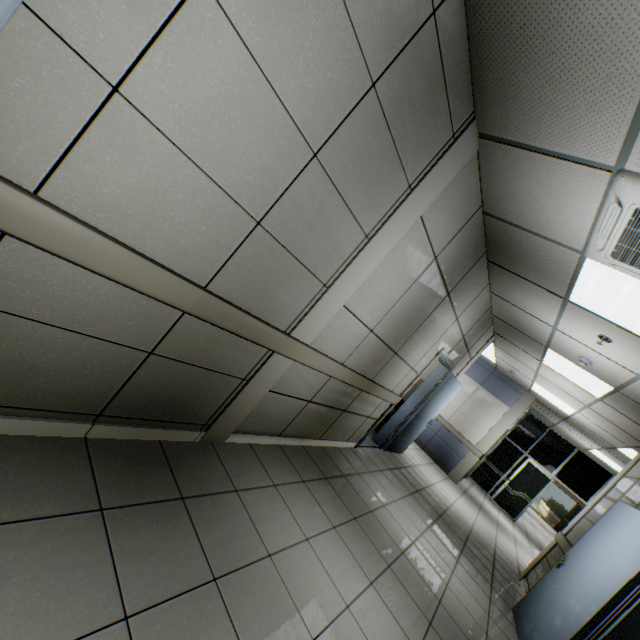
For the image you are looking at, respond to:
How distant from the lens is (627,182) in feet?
6.30

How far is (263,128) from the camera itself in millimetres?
1522

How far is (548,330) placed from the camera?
4598 millimetres

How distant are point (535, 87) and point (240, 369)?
2616 millimetres

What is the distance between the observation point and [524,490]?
10742mm

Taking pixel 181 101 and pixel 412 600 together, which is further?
pixel 412 600

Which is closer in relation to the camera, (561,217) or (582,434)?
(561,217)

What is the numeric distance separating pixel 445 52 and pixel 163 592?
10.7 ft

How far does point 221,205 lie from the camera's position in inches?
63.5

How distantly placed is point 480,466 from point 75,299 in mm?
13528

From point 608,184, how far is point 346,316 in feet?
6.63

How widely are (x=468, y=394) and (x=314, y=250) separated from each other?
30.0ft

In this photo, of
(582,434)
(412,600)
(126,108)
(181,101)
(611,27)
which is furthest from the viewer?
(582,434)

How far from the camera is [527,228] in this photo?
3021 millimetres

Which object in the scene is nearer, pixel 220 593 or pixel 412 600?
pixel 220 593

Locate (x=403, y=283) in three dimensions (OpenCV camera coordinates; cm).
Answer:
(84, -37, 321)

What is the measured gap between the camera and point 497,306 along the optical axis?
525 cm

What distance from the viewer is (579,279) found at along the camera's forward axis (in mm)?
3100

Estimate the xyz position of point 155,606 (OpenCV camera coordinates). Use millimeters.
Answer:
(-740, 1289, 1439)

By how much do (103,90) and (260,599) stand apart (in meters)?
2.54

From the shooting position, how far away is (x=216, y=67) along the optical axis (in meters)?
1.28

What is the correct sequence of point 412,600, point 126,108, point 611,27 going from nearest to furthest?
point 126,108 → point 611,27 → point 412,600

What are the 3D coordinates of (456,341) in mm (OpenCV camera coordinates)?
(2333, 367, 5469)
